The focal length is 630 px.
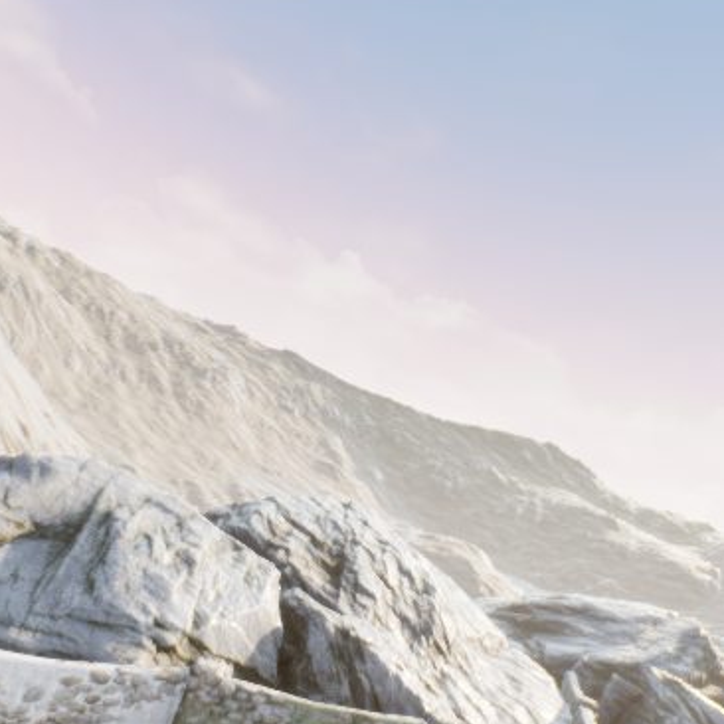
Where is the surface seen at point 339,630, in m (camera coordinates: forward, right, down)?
(19.91, -0.58, 8.08)

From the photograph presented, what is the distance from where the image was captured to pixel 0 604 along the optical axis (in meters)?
15.2

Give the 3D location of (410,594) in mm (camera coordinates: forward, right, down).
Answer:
(26776, 2138, 9532)

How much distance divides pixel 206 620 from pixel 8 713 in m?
4.79

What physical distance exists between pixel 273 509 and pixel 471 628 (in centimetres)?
1189

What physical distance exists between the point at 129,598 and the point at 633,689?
73.4 feet

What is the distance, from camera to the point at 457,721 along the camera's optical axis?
20.0 m

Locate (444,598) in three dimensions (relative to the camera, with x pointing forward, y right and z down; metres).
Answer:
(27.93, 3.69, 10.15)

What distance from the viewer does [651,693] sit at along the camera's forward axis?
27.3 m

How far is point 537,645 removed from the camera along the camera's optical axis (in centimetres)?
3417

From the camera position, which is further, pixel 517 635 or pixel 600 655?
pixel 517 635

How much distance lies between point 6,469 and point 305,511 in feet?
42.5

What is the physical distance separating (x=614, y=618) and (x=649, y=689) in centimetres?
877

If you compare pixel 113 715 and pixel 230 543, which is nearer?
pixel 113 715

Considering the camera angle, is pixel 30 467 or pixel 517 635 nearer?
pixel 30 467

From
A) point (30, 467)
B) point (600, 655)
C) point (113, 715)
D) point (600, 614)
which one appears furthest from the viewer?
point (600, 614)

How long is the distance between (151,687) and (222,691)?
5.16 ft

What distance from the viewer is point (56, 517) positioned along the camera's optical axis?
61.0ft

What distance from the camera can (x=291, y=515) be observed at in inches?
1094

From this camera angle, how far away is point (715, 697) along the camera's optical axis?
31.6m

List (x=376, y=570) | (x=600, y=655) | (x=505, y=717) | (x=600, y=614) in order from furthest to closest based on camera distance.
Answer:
(x=600, y=614)
(x=600, y=655)
(x=376, y=570)
(x=505, y=717)

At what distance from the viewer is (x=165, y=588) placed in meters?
17.1

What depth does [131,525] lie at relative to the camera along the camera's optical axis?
61.6ft
